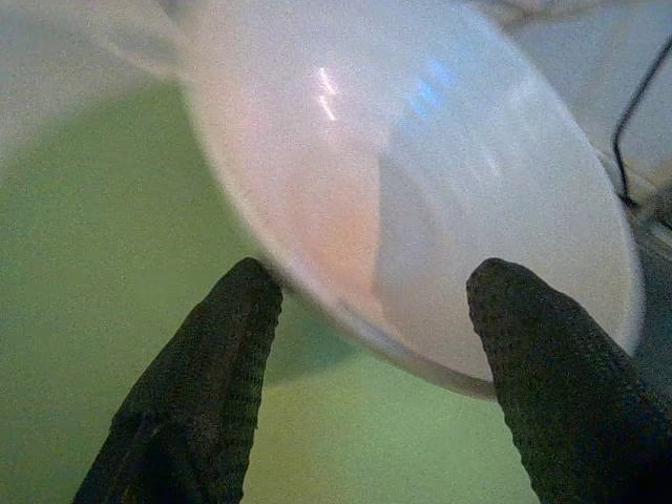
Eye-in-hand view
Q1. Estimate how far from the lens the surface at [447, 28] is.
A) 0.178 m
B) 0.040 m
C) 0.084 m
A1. A)

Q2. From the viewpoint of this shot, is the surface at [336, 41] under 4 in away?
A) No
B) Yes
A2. A)

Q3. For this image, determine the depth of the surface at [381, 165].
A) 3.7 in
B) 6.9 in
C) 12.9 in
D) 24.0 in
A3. B)

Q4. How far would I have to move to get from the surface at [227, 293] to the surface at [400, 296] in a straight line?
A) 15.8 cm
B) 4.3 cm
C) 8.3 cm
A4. C)

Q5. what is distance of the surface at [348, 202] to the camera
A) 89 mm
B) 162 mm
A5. B)

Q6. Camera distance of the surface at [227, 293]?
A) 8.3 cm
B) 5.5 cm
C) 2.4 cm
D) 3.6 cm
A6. A)

